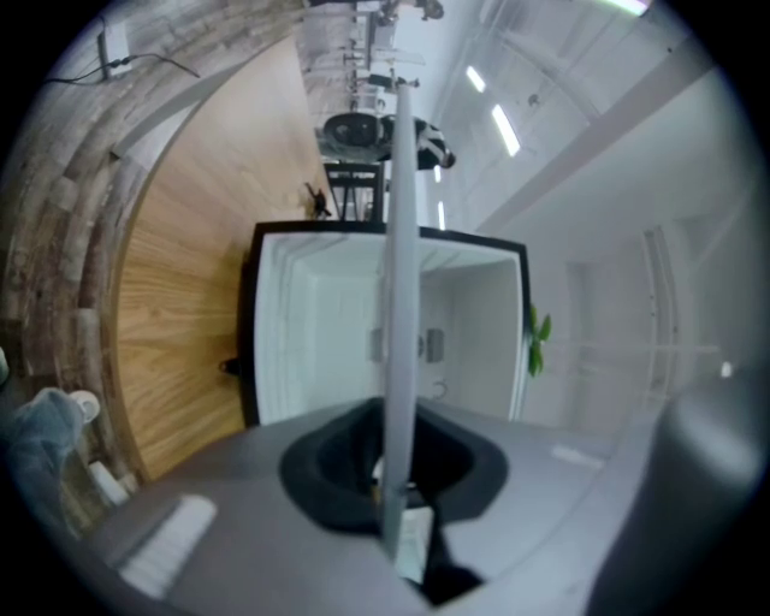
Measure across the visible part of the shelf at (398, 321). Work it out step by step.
Actual span ≈ 1.3 cm
Opposite edges: (387, 321), (418, 322)
Span in pixels = √((418 − 387)² + (322 − 321)²) = 31 px
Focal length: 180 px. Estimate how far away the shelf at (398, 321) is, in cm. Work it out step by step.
Depth = focal length × actual span ÷ span in pixels = 180 × 1.3 ÷ 31 = 7.5 cm
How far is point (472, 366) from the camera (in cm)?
38.2
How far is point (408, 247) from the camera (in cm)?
7.6
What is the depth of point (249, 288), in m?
0.226
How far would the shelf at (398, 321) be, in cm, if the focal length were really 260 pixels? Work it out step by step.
Depth = focal length × actual span ÷ span in pixels = 260 × 1.3 ÷ 31 = 10.9 cm
